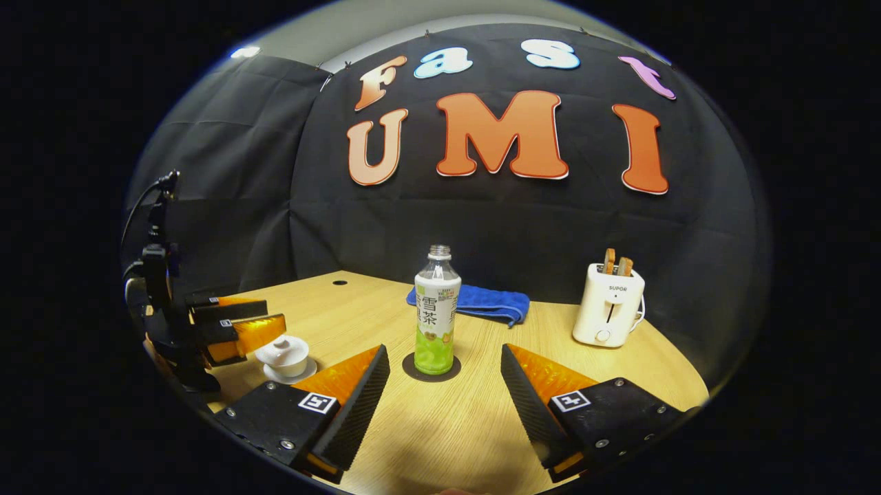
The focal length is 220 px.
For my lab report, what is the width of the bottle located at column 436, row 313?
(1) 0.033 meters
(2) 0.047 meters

2

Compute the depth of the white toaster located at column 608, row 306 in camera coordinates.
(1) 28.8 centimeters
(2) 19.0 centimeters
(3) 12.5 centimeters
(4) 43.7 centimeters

1

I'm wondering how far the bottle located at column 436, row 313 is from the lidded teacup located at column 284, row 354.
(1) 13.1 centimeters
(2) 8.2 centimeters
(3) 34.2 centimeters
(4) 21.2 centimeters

4

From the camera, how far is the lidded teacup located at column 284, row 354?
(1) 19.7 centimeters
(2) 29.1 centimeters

1

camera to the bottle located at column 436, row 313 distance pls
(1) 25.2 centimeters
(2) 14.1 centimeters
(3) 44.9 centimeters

1

